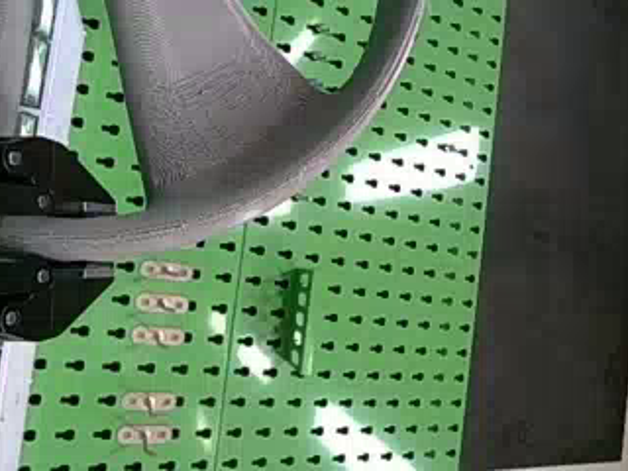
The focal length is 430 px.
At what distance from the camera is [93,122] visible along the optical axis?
596 mm

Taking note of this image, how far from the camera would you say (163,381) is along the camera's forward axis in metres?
0.630

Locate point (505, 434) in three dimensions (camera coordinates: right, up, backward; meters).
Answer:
(0.434, -0.455, -0.988)

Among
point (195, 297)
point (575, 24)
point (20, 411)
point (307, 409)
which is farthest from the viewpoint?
point (575, 24)

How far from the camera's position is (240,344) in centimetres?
67.9

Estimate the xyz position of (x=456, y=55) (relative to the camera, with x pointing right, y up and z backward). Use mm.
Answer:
(281, 358, -864)

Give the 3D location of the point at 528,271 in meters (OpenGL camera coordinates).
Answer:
(0.500, -0.085, -1.024)

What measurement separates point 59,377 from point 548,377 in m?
1.048

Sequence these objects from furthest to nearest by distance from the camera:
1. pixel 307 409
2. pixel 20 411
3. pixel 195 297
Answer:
pixel 307 409 > pixel 195 297 > pixel 20 411

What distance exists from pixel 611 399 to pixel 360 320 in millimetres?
825

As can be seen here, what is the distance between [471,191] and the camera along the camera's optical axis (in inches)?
34.46

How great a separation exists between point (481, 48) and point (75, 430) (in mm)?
1002

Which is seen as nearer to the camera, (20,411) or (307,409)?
(20,411)

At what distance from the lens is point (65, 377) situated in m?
0.575

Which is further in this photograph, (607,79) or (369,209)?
(607,79)

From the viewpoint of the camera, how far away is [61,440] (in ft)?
1.870

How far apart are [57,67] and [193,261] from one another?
0.317 metres

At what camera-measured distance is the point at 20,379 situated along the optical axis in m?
0.497

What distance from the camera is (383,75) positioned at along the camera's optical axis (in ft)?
0.582

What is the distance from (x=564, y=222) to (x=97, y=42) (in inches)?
42.04

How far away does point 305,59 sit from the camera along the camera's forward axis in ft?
2.408

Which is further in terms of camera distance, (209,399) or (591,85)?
(591,85)

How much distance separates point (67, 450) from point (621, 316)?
1.295 metres
